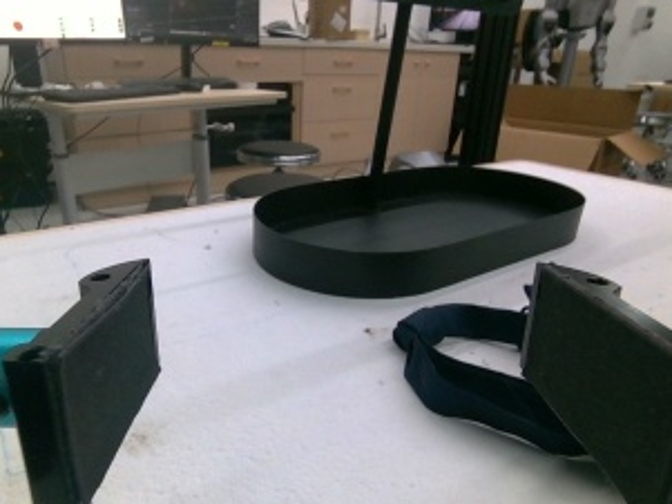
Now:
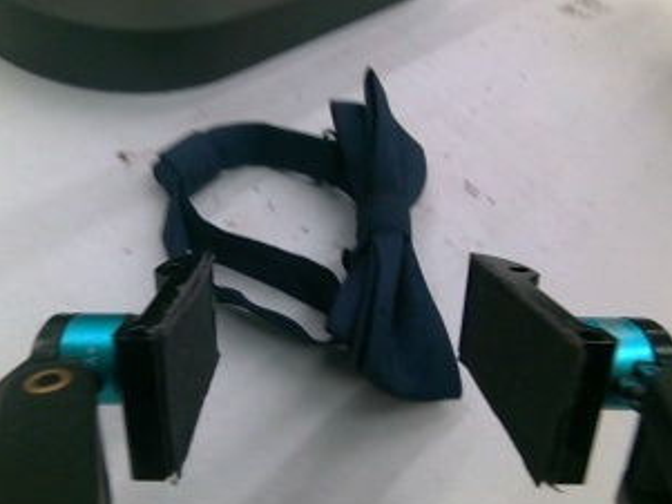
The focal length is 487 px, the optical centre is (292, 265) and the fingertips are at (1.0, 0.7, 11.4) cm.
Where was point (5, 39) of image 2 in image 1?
[283, 265]
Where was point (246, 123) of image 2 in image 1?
[460, 304]
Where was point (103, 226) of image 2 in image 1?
[362, 368]
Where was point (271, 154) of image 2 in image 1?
[480, 328]
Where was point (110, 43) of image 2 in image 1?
[358, 262]
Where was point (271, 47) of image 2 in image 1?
[464, 270]
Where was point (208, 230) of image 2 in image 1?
[444, 366]
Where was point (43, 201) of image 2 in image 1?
[319, 352]
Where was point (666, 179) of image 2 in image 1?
out of view
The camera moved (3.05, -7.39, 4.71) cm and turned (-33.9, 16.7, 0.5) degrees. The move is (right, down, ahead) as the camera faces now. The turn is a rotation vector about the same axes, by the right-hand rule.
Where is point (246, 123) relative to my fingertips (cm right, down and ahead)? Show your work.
In image 1: (460, 304)
Lens distortion: small
Without the rotation = (460, 304) rotated by (33.9, -16.7, -0.5) degrees = (319, -5)
Disparity in y = -5 − 123 = -128 px
Pixels from centre = -5 − 265 = -270 px
Depth = (focal length × move down − pixels from centre × move ahead) / disparity = (487 × (-7.39) − (-270) × 4.71) / (-128) = (-3598.93 − (-1271.7)) / (-128) = -2327.23 / (-128) = 18.2 cm
Right of the camera = (x − centre x) × depth / focal length = (246 − 292) × 18.2 / 487 = -1.7 cm
Down from the camera = (y − centre y) × depth / focal length = (123 − 265) × 18.2 / 487 = -5.3 cm
Offset = (right, down, depth) − fingertips = (-1.7, -5.3, 18.2) − (1.0, 0.7, 11.4) = (-2.7, -6.0, 6.8) cm
Is that point where the fingertips would close? no
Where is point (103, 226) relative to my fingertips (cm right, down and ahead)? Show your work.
In image 1: (362, 368)
Lens distortion: small
Without the rotation = (362, 368) rotated by (33.9, -16.7, -0.5) degrees = (214, 66)
Disparity in y = 66 − 226 = -160 px
Pixels from centre = 66 − 265 = -199 px
Depth = (focal length × move down − pixels from centre × move ahead) / disparity = (487 × (-7.39) − (-199) × 4.71) / (-160) = (-3598.93 − (-937.29)) / (-160) = -2661.64 / (-160) = 16.6 cm
Right of the camera = (x − centre x) × depth / focal length = (103 − 292) × 16.6 / 487 = -6.4 cm
Down from the camera = (y − centre y) × depth / focal length = (226 − 265) × 16.6 / 487 = -1.3 cm
Offset = (right, down, depth) − fingertips = (-6.4, -1.3, 16.6) − (1.0, 0.7, 11.4) = (-7.4, -2.0, 5.2) cm
Is that point where the fingertips would close? no
